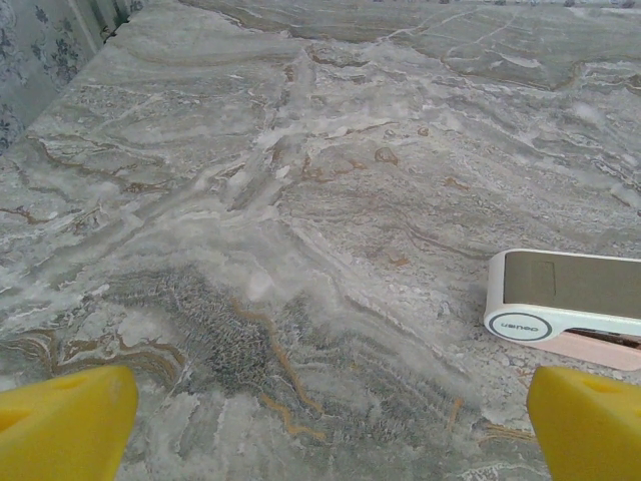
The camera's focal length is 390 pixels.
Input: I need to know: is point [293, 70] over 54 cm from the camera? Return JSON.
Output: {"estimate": false}
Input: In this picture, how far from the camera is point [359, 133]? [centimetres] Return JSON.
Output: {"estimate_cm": 24.6}
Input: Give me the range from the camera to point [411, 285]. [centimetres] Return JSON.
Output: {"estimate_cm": 17.8}
